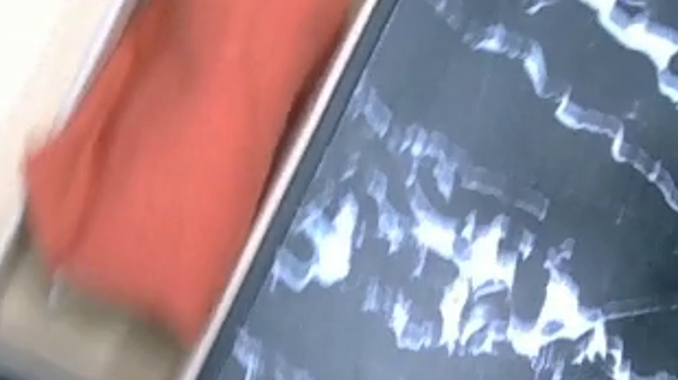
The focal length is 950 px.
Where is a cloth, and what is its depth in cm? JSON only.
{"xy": [147, 177], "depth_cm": 24.0}
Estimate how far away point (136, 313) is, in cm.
27.0
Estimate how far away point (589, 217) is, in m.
0.33
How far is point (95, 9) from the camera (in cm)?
28.6
